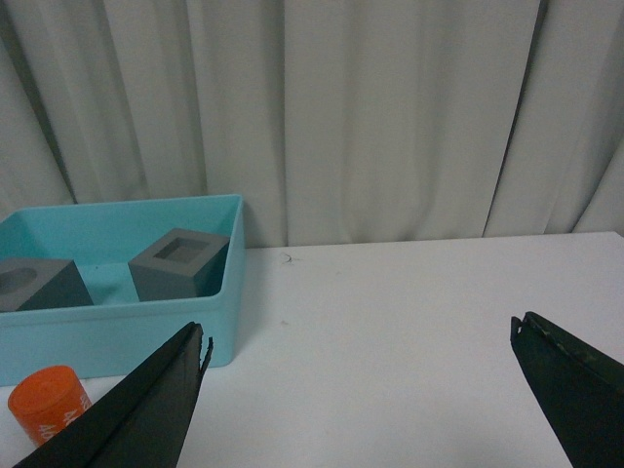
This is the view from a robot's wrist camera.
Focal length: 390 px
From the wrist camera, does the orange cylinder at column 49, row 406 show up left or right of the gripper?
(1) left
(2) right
(1) left
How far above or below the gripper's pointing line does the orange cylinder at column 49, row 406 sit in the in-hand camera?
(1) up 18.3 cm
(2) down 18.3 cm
(2) down 18.3 cm
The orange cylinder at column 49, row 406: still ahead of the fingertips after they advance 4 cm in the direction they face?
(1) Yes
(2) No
(1) Yes
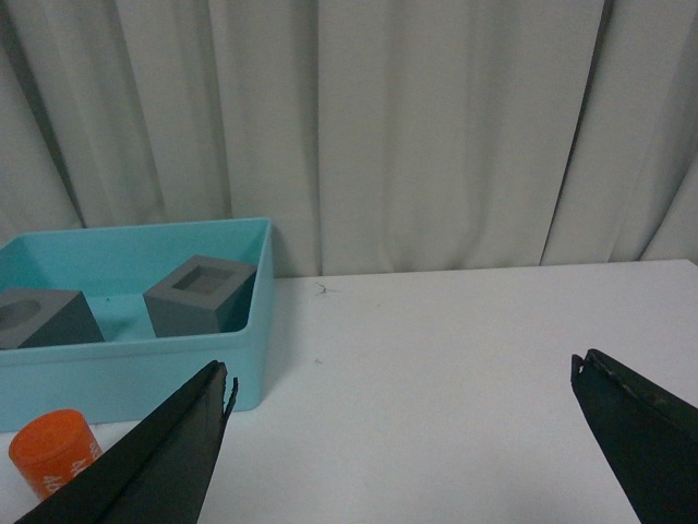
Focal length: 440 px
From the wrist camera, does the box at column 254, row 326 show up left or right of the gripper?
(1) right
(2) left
(2) left
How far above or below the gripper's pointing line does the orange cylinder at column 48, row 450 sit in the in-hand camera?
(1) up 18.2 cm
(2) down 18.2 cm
(2) down 18.2 cm
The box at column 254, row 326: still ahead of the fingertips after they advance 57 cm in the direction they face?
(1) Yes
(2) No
(2) No
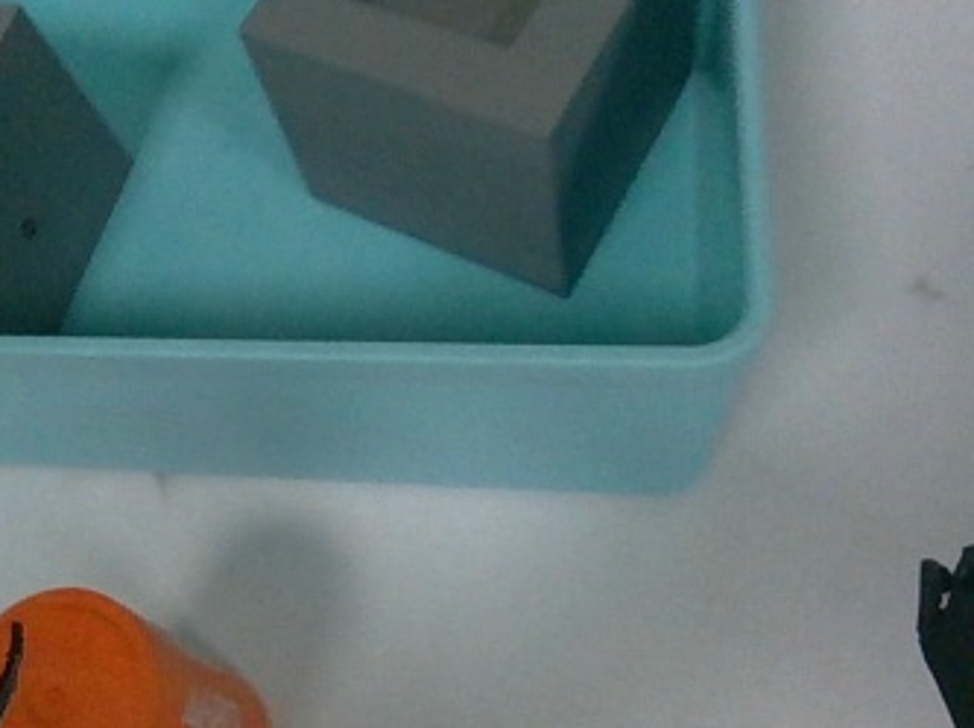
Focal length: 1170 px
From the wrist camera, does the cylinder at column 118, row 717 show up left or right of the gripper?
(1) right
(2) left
(2) left
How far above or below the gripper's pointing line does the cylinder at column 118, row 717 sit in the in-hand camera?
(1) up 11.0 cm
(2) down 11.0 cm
(2) down 11.0 cm
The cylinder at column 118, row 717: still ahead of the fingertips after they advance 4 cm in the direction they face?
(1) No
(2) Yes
(2) Yes
